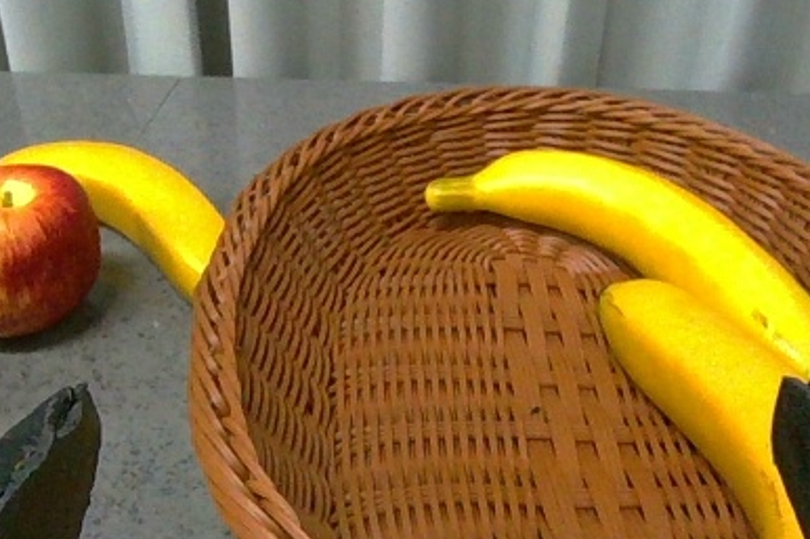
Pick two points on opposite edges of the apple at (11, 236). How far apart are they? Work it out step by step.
Actual span ≈ 7.4 cm
Edge pixels: (6, 164), (20, 333)
Span in the image = sqrt((20 - 6)^2 + (333 - 164)^2) = 170 px
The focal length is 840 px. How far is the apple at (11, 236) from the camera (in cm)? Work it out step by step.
Distance from the camera = focal length * actual span / span in the image = 840 * 7.4 / 170 = 36.6 cm
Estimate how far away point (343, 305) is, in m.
0.360
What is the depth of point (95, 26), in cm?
66.5
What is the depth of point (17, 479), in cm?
8.1
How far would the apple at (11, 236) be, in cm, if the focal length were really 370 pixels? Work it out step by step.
Distance from the camera = focal length * actual span / span in the image = 370 * 7.4 / 170 = 16.1 cm
